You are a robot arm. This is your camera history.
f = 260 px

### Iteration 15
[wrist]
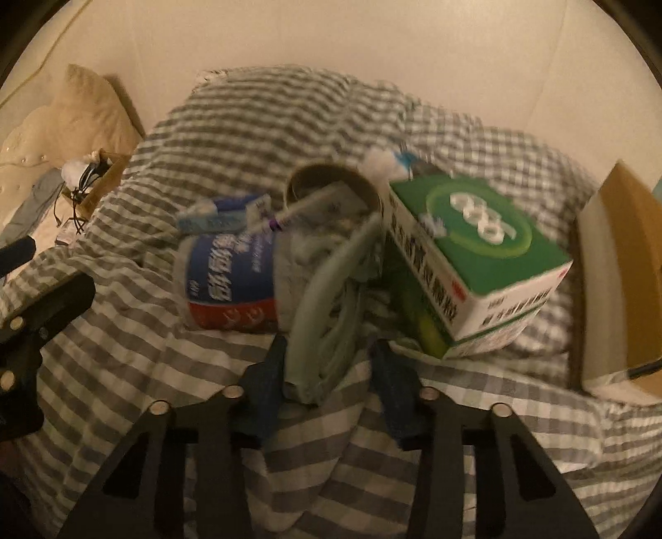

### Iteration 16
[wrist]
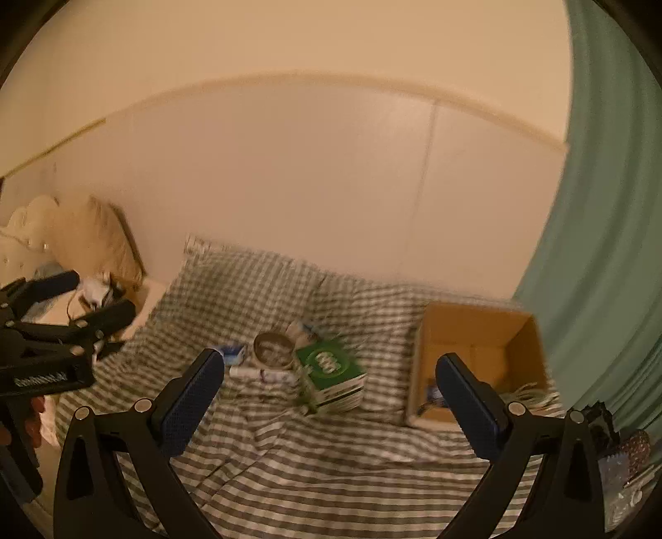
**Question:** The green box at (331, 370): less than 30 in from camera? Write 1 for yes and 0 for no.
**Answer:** 1

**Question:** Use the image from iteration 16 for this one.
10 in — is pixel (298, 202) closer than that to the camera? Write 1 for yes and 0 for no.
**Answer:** 0

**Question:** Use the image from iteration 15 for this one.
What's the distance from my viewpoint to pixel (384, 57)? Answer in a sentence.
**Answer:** In camera coordinates, pixel (384, 57) has a depth of 9.8 in.

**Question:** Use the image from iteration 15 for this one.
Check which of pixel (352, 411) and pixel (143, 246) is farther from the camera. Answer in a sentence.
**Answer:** Checking pixel (352, 411) against pixel (143, 246), the farther from the camera turns out to be pixel (143, 246).

